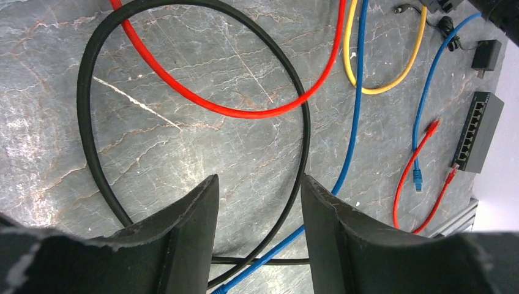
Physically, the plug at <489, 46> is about 3 inches in length.
